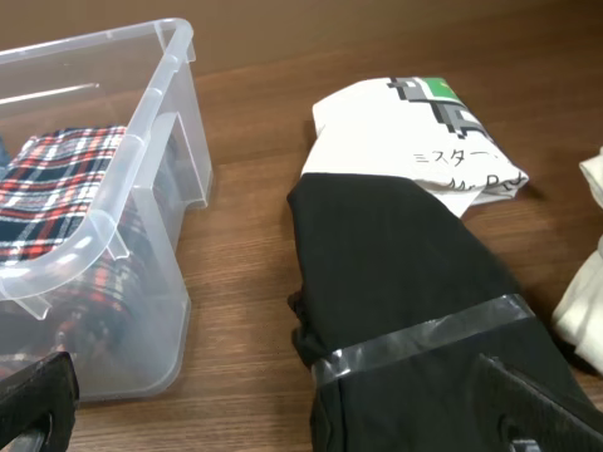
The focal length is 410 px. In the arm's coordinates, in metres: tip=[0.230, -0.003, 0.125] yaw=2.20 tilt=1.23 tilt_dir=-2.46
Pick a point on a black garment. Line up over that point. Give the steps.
Black garment: at (413, 276)
Going straight down, the gripper lands: below the picture
Offset right in the picture ~ 0.054 m
Offset up in the picture ~ 0.086 m
Picture right, in the arm's axes = (cos(yaw), sin(yaw)) = (cos(2.20), sin(2.20)) = (-0.589, 0.808)
Picture up, in the arm's axes = (-sin(yaw), cos(yaw)) = (-0.808, -0.589)
Move = offset right * picture right + offset up * picture up = 0.054 * (-0.589, 0.808) + 0.086 * (-0.808, -0.589) = (-0.101, -0.007) m
Target = tip + move = (0.230, -0.003) + (-0.101, -0.007) = (0.129, -0.010) m
Length of the move = sqrt((-0.101)**2 + (-0.007)**2) = 0.101 m
Lined up before moving (within 0.02 m)? 0.101 >= 0.02, so no
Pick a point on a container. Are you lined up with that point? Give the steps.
Container: at (155, 163)
Going straight down, the gripper lands: below the picture
Offset right in the picture ~ -0.078 m
Offset up in the picture ~ 0.141 m
Picture right, in the arm's axes = (cos(yaw), sin(yaw)) = (cos(2.20), sin(2.20)) = (-0.589, 0.808)
Picture up, in the arm's axes = (-sin(yaw), cos(yaw)) = (-0.808, -0.589)
Move = offset right * picture right + offset up * picture up = -0.078 * (-0.589, 0.808) + 0.141 * (-0.808, -0.589) = (-0.068, -0.146) m
Target = tip + move = (0.230, -0.003) + (-0.068, -0.146) = (0.162, -0.149) m
Length of the move = sqrt((-0.068)**2 + (-0.146)**2) = 0.161 m
Lined up (within 0.02 m)? 0.161 >= 0.02, so no
